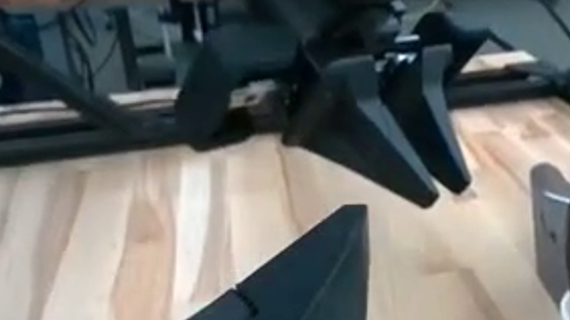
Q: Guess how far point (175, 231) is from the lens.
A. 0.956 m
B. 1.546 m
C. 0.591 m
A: C.
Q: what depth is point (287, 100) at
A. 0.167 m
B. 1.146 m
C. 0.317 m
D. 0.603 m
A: C.
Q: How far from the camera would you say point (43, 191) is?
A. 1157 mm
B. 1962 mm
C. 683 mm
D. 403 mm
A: C.
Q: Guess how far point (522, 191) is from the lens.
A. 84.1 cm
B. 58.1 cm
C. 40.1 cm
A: B.
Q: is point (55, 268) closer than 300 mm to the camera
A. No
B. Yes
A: A.
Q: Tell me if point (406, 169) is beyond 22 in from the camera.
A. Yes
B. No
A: B.
